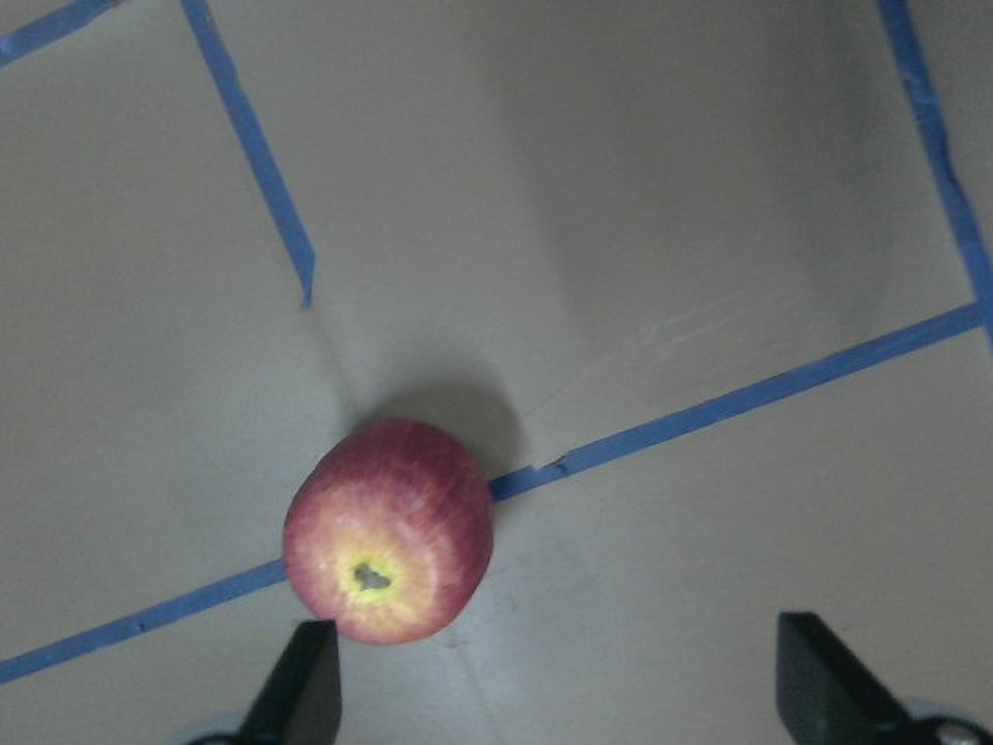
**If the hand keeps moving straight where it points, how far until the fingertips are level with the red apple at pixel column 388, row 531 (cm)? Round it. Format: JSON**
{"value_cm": 8}

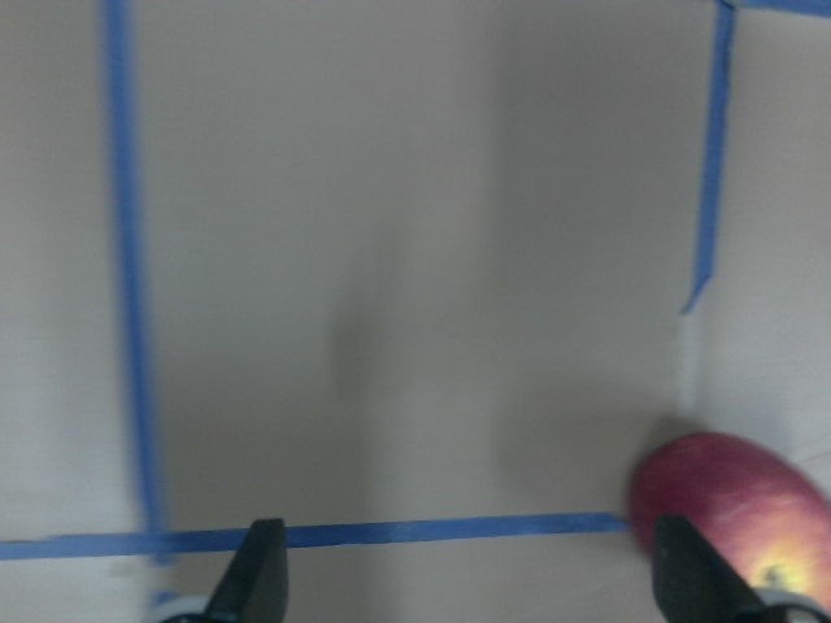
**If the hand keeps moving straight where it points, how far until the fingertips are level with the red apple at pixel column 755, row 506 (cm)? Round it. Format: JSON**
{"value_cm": 6}

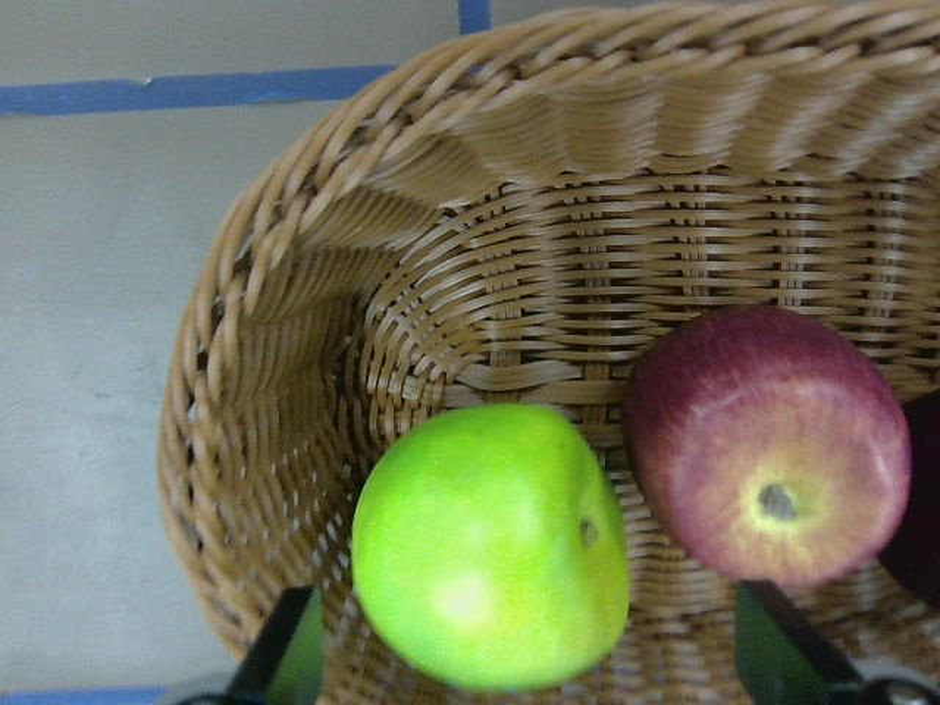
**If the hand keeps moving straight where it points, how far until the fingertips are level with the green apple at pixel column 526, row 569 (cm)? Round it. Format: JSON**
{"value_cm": 2}

